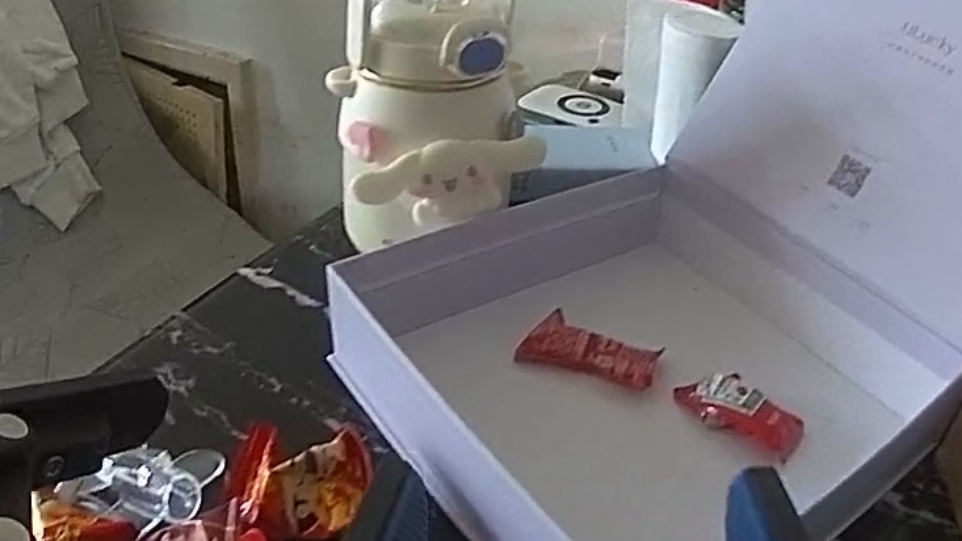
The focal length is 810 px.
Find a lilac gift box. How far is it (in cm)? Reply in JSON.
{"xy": [953, 11], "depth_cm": 39.2}
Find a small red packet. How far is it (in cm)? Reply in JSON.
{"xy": [551, 343], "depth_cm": 40.7}
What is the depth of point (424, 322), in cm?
42.1
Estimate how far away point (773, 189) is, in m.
0.44
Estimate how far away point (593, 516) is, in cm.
33.3
